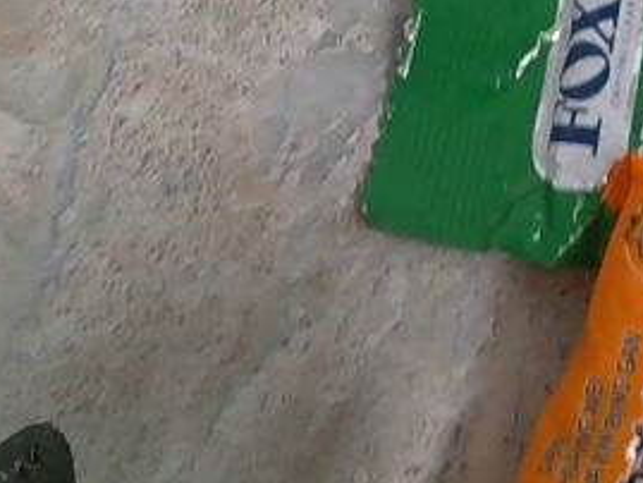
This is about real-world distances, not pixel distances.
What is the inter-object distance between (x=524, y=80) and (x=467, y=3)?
15mm

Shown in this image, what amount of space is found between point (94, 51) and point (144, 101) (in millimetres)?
11

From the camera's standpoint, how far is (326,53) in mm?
148

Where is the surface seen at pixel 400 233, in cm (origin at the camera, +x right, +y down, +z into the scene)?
(1.2, -0.1, 14.5)

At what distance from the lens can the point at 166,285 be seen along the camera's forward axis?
0.463ft

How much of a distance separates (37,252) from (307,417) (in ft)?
0.151

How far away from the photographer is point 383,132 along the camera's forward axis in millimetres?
147

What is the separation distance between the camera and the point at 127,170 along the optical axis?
5.55 inches

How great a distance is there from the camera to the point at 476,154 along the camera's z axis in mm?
144

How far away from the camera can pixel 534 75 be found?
14.5 cm

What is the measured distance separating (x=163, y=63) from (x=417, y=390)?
6.3cm

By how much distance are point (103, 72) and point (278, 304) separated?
44 mm

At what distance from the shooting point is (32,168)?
0.139m

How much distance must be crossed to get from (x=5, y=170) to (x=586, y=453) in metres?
0.091

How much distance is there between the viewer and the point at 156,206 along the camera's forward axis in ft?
0.464

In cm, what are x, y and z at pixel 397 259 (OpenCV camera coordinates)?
(1.2, 0.3, 14.7)

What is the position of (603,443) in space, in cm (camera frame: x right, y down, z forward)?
(3.9, 2.7, 12.8)

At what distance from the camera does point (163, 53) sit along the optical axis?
143mm
